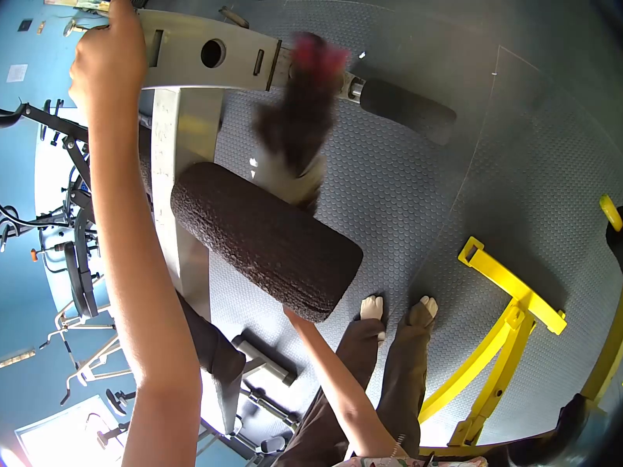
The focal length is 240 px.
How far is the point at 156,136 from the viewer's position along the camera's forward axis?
175 millimetres

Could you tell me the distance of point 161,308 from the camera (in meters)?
0.139

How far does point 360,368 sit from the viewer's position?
71.4 cm

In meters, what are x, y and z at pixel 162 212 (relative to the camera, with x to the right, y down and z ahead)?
(-0.157, -0.021, 0.218)

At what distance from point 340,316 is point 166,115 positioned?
0.925m

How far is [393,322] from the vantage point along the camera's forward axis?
2.809ft

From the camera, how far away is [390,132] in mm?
738

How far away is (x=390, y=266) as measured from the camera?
819mm

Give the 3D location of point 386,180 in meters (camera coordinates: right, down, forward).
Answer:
(0.256, -0.180, 0.776)

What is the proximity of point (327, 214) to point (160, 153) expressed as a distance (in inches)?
28.59

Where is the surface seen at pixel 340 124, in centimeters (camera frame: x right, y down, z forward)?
(10.8, -39.4, 80.2)

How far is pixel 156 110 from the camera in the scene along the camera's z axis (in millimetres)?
163

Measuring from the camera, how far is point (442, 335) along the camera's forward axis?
2.553 ft

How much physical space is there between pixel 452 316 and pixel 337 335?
1.589ft

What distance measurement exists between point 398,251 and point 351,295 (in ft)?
0.816

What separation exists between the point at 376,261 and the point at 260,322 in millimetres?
690

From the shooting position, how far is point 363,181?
81.4 cm
